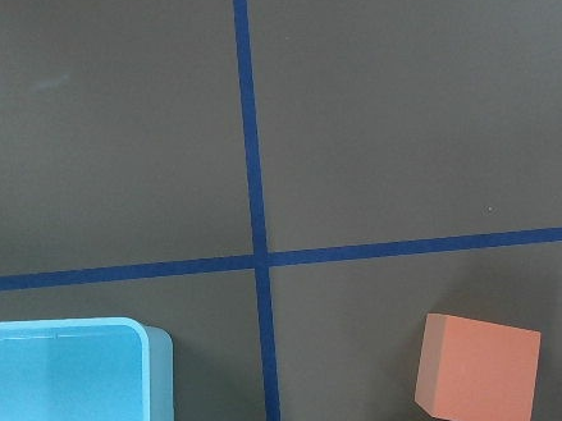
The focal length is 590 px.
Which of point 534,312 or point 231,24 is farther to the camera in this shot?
point 231,24

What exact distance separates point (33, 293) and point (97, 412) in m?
0.095

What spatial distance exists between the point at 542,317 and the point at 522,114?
151 mm

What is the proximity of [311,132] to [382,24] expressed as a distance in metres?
0.098

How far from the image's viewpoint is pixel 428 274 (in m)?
0.420

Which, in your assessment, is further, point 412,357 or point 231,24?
point 231,24

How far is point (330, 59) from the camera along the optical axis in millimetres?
445

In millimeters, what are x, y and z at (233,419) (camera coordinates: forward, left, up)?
(411, 33, -145)

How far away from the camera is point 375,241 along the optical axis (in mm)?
425

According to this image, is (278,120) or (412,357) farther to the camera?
(278,120)

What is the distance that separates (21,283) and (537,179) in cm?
37.7

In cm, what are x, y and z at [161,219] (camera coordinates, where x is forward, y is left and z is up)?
(43.3, 8.5, -0.7)

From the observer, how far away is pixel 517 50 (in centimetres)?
44.1

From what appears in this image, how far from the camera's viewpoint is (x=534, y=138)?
43.1cm

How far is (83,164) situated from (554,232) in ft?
1.131

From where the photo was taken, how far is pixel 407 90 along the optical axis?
1.442 ft

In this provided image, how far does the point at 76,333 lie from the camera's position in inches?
16.12

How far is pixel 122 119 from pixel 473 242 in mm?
270

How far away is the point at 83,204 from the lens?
436 mm

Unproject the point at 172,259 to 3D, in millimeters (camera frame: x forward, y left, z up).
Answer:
(428, 77, -35)

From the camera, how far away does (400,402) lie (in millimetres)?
408
